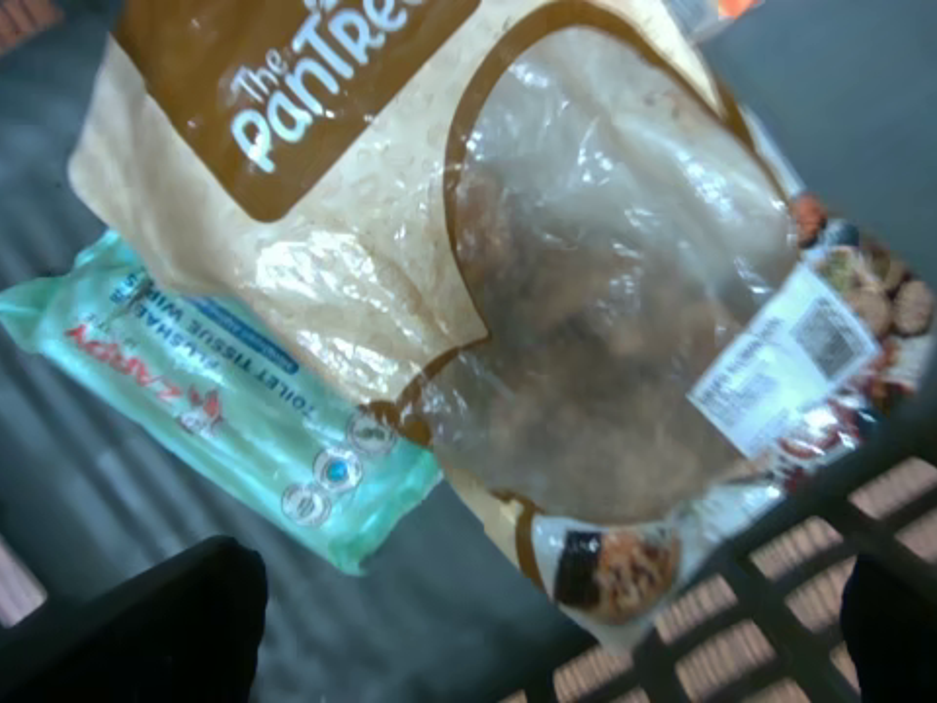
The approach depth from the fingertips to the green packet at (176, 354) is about 8.4 centimeters.
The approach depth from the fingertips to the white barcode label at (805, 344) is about 8.5 centimeters.
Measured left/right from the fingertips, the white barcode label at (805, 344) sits 7.0 centimeters to the right.
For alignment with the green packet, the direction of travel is left.
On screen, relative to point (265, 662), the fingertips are higher.
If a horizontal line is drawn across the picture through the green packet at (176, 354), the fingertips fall below it.
